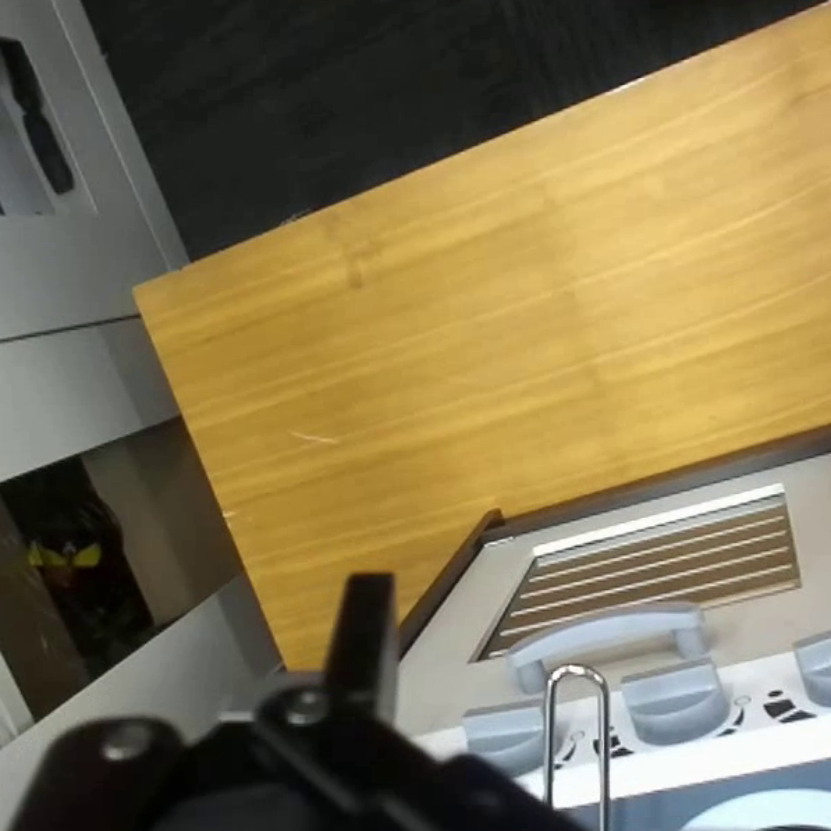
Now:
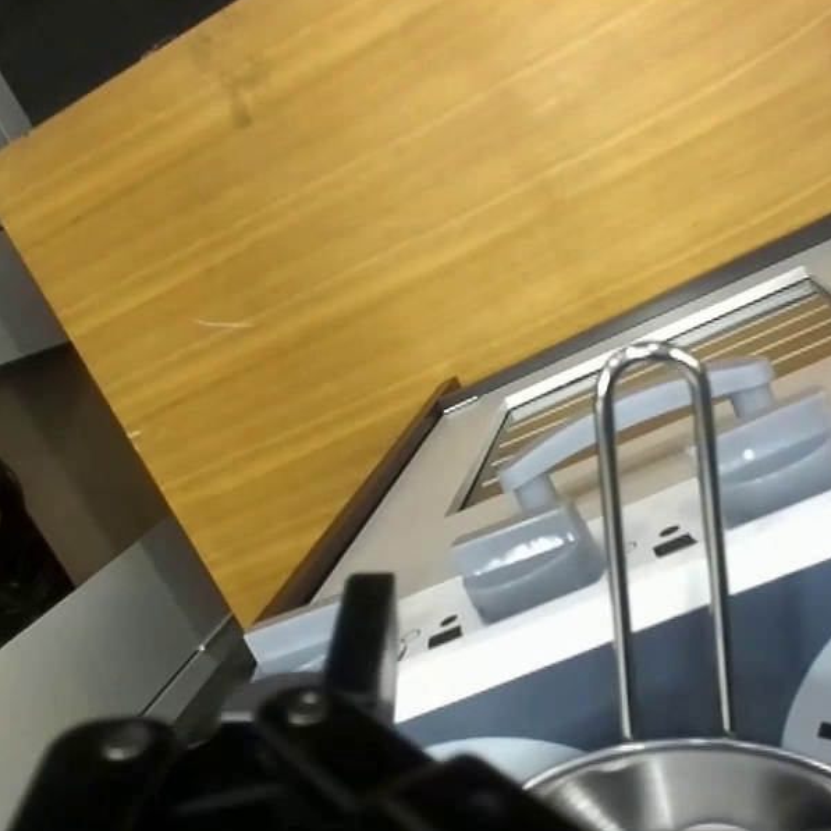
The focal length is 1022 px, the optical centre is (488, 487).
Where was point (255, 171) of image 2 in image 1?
[359, 323]
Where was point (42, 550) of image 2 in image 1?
[130, 584]
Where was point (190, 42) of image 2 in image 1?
[322, 217]
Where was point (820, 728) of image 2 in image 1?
out of view
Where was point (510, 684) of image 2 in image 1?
hidden
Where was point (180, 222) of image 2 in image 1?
[293, 353]
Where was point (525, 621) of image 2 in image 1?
hidden
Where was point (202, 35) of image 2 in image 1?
[333, 213]
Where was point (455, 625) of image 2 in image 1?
hidden
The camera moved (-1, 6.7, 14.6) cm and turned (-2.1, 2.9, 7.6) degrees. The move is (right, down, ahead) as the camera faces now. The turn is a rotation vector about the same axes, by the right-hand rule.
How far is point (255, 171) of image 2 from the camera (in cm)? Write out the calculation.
Match in image 1: (359, 323)
Lens distortion: small
Corrected for the turn = (359, 323) rotated by (2.1, -2.9, -7.6) degrees = (282, 305)
Shift in y = 305 - 171 = 134 px
Pixels from centre = 305 - 487 = -182 px
Depth = (focal length * move down - pixels from centre * move ahead) / shift = (1022 * 6.7 - (-182) * 14.6) / 134 = (6847.4 - (-2657.2)) / 134 = 9504.6 / 134 = 70.9 cm
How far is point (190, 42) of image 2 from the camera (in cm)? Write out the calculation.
Match in image 1: (322, 217)
Lens distortion: small
Corrected for the turn = (322, 217) rotated by (2.1, -2.9, -7.6) degrees = (229, 202)
Shift in y = 202 - 42 = 160 px
Pixels from centre = 202 - 487 = -285 px
Depth = (focal length * move down - pixels from centre * move ahead) / shift = (1022 * 6.7 - (-285) * 14.6) / 160 = (6847.4 - (-4161)) / 160 = 11008.4 / 160 = 68.8 cm
